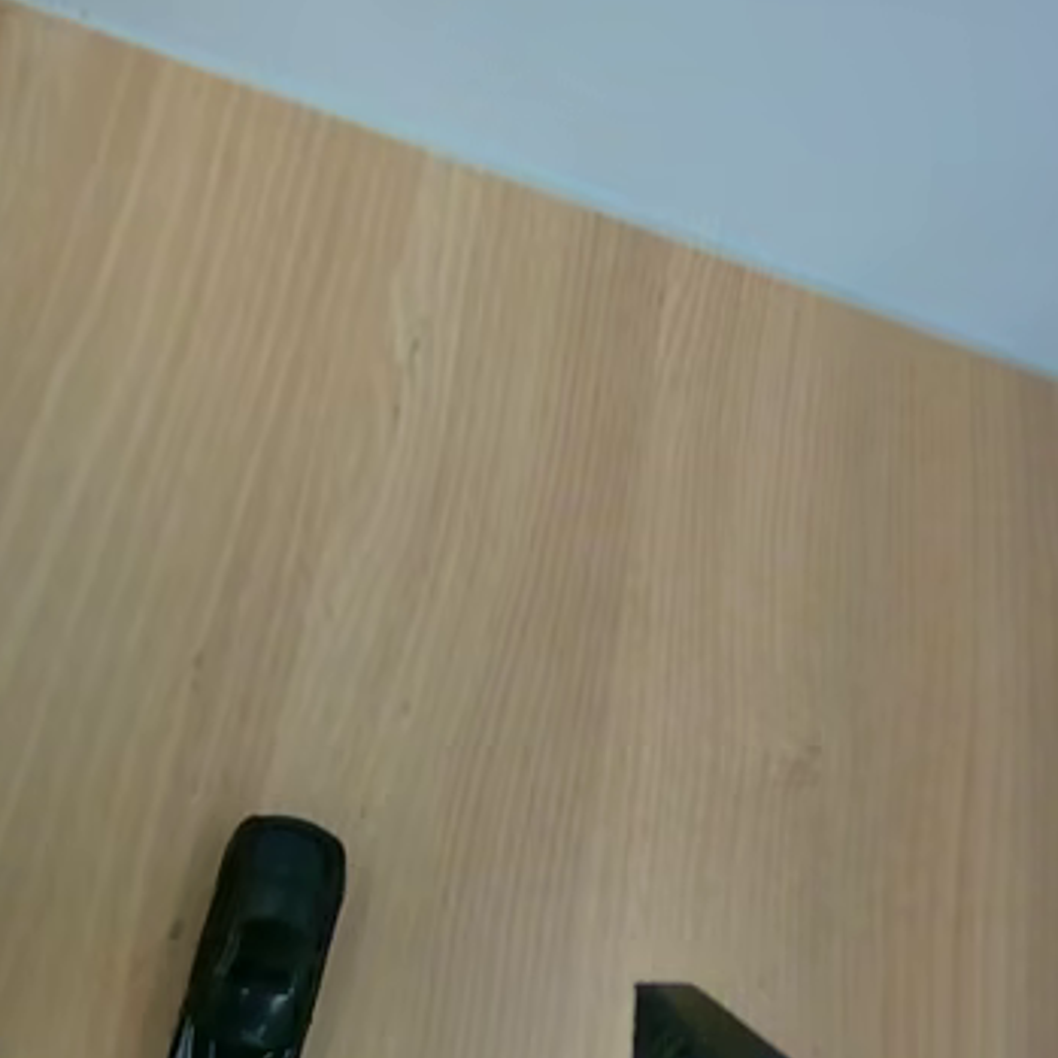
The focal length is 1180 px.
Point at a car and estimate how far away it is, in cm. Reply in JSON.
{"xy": [256, 974], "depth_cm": 24.8}
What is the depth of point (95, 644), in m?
0.28
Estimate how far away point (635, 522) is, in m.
0.34
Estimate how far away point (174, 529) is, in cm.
29.9
